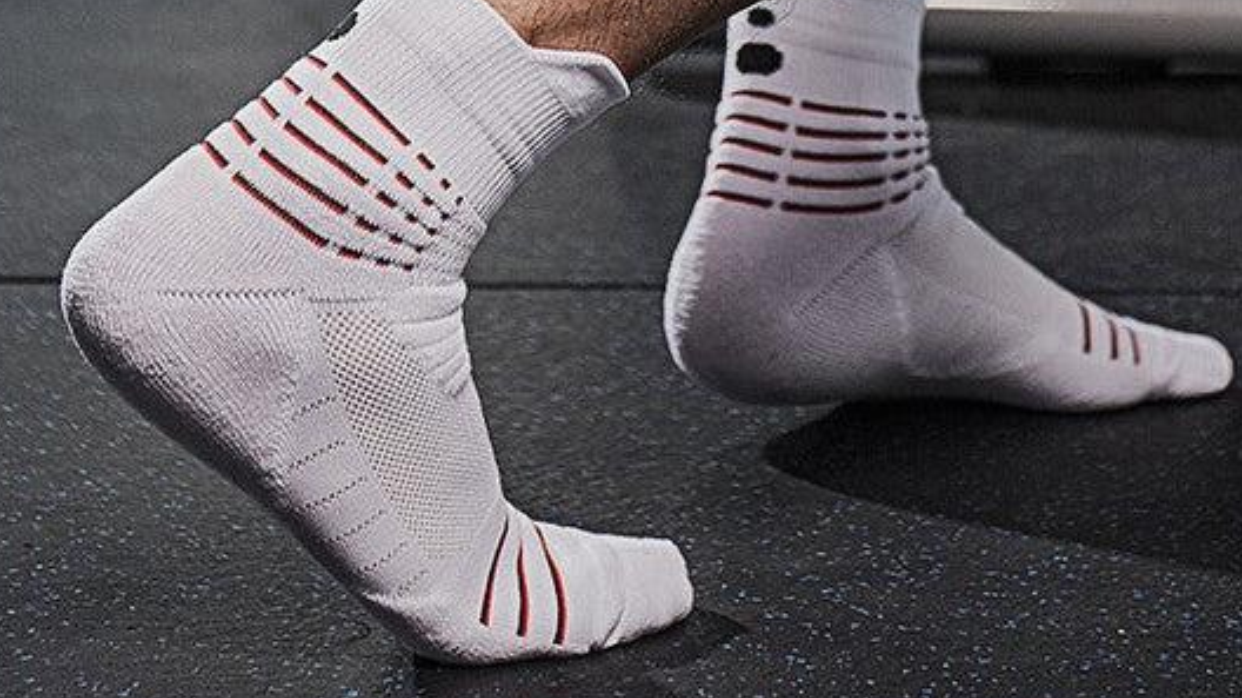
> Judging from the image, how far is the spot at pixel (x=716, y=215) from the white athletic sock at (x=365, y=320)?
That's roughly 0.29 metres.
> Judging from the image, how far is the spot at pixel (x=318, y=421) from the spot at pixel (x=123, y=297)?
That's roughly 0.08 metres.
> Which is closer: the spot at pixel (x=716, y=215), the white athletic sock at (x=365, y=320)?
The white athletic sock at (x=365, y=320) is in front.
